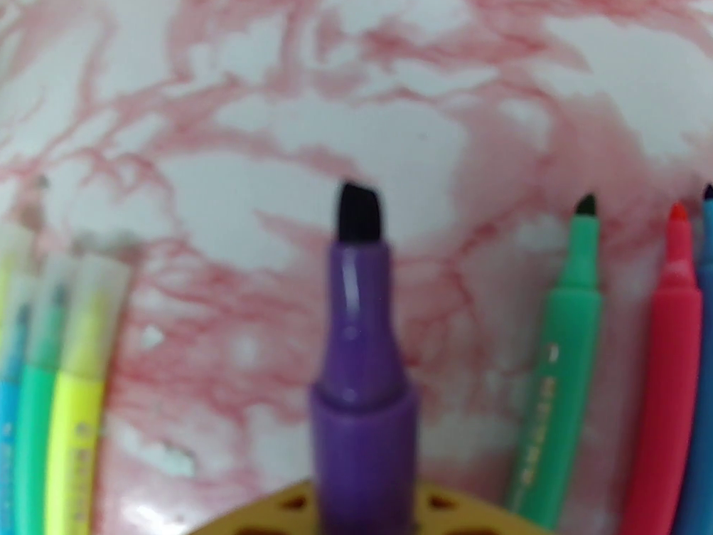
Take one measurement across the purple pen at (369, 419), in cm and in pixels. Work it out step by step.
True size ≈ 1.3 cm
Edges: (311, 419), (417, 419)
Size in the image = 417 − 311 = 106 px
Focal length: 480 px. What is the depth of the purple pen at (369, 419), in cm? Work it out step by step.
Depth = focal length × true size / size in the image = 480 × 1.3 / 106 = 5.9 cm
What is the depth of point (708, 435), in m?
0.10
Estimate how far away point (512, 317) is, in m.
0.12
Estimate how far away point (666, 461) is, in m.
0.10
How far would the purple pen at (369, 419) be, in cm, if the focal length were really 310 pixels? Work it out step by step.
Depth = focal length × true size / size in the image = 310 × 1.3 / 106 = 3.8 cm
